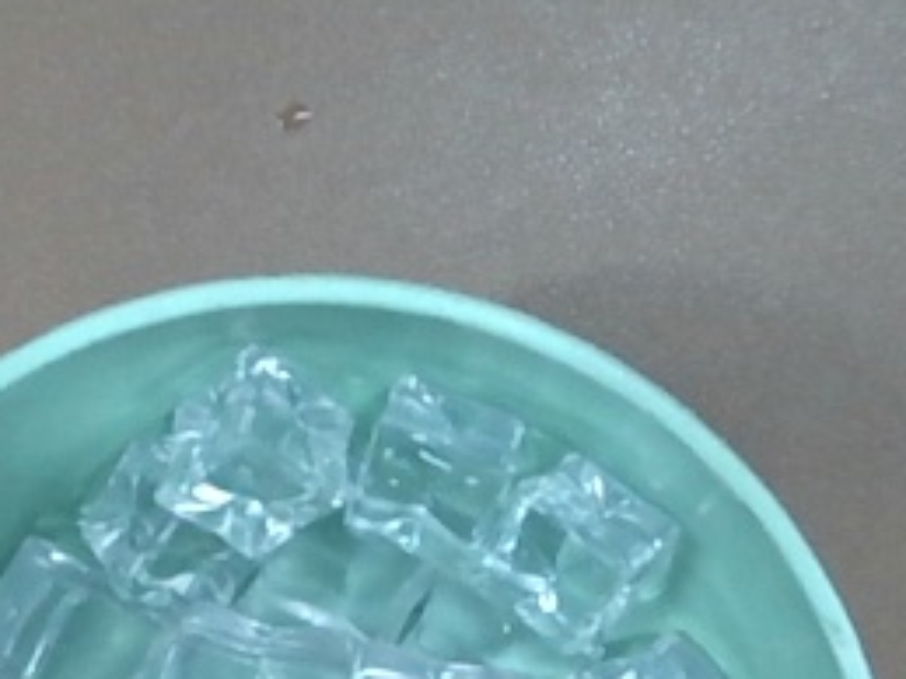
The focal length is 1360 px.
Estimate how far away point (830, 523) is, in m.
0.20
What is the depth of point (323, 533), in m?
0.18
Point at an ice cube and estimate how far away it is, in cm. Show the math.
Pixel: (578, 551)
Edge pixels: (504, 500), (640, 604)
Apparent span = sqrt((640 - 504)^2 + (604 - 500)^2) = 171 px
True span ≈ 2.2 cm
Distance = focal length * true span / apparent span = 1360 * 2.2 / 171 = 17.5 cm
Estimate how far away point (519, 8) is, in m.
0.20
